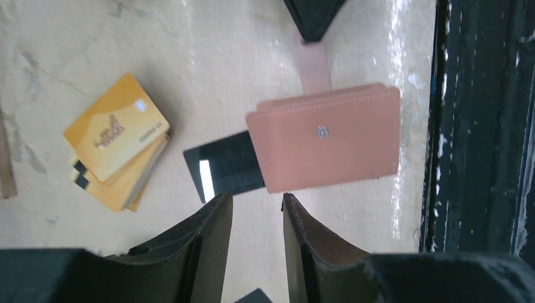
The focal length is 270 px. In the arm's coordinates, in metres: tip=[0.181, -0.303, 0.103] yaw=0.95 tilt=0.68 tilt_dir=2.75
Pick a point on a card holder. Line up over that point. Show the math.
Card holder: pixel (325, 134)
Where the gripper would land: (276, 168)
Gap right in the image ≈ 0.037 m
Gap up in the image ≈ 0.029 m
Image right, in the arm's axes = (cos(yaw), sin(yaw)) = (cos(0.95), sin(0.95)) = (0.582, 0.813)
Image up, in the arm's axes = (-sin(yaw), cos(yaw)) = (-0.813, 0.582)
Move = gap right × image right + gap up × image up = 0.037 × (0.582, 0.813) + 0.029 × (-0.813, 0.582) = (-0.002, 0.047) m
New position = tip + move = (0.181, -0.303) + (-0.002, 0.047) = (0.179, -0.256) m
Length of the move = √((-0.002)² + 0.047²) = 0.047 m
Lined up before moving (within 0.02 m)? 0.047 ≥ 0.02, so no
